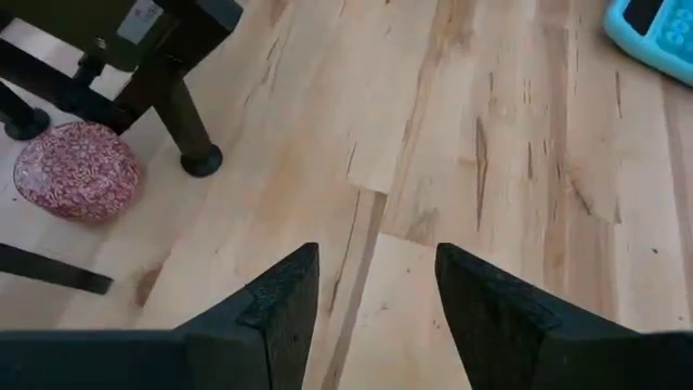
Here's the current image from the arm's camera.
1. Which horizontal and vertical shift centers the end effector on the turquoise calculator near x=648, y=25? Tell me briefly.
269 millimetres right and 97 millimetres up in the gripper's frame.
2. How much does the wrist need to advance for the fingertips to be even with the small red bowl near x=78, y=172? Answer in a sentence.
That'd be 104 millimetres.
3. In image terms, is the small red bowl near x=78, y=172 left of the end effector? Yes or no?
Yes
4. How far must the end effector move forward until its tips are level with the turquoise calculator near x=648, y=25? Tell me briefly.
266 millimetres forward.
